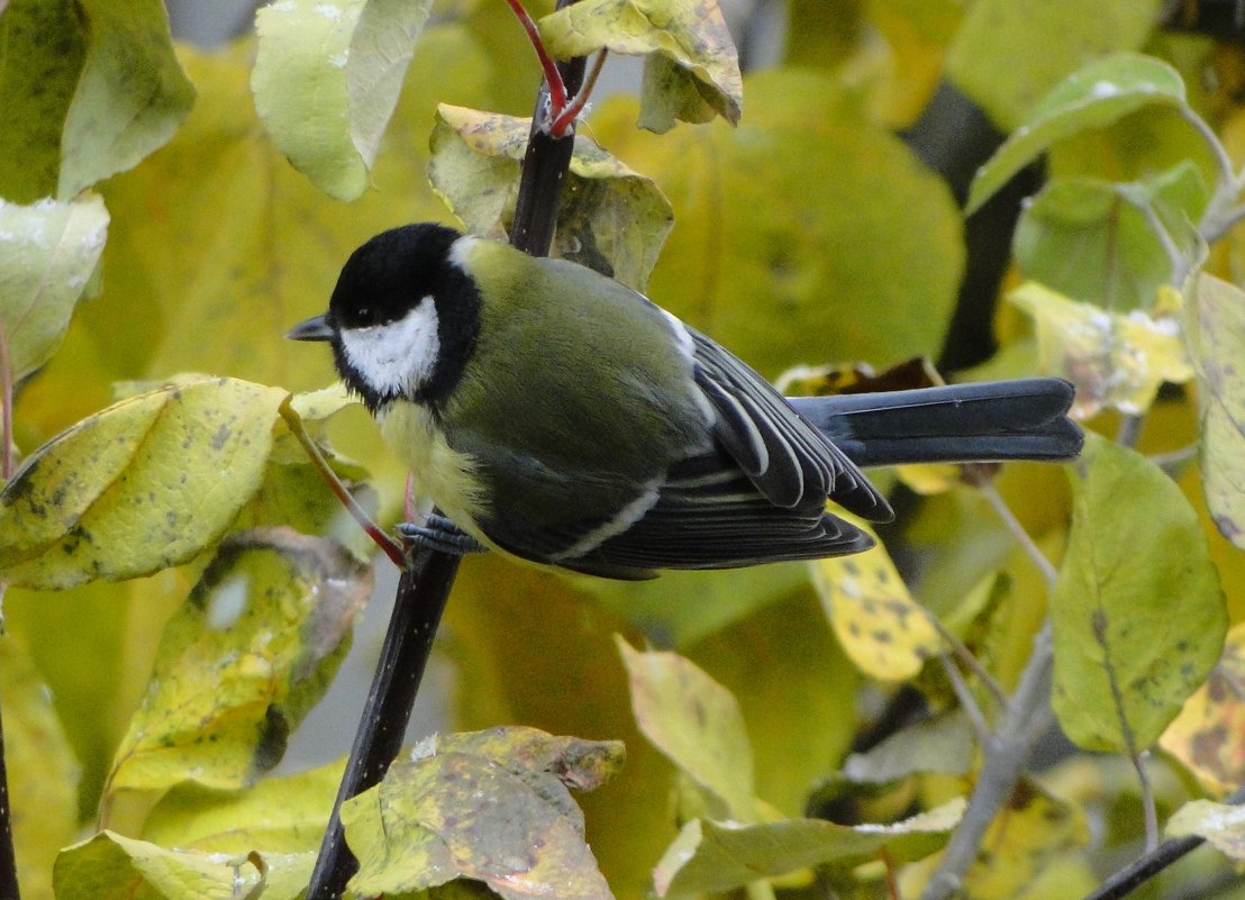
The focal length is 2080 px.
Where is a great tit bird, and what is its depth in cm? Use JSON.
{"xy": [625, 416], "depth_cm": 34.8}
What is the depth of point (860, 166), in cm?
36.7
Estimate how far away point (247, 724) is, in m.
0.281
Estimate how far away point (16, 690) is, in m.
0.281
